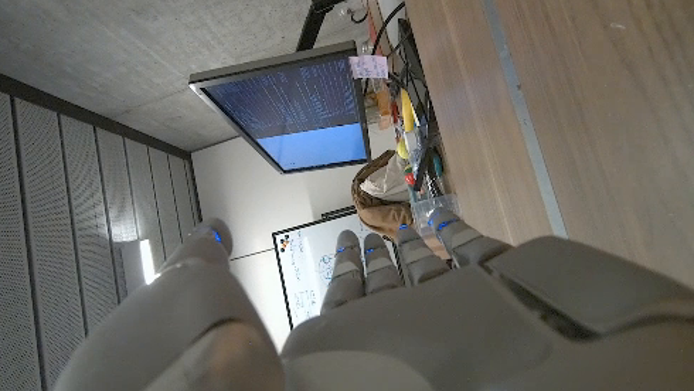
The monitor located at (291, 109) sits 0.82 metres from the camera.
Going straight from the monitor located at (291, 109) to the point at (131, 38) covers 0.98 metres.
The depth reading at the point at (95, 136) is 1.61 metres.
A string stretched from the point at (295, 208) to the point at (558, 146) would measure 2.21 metres.
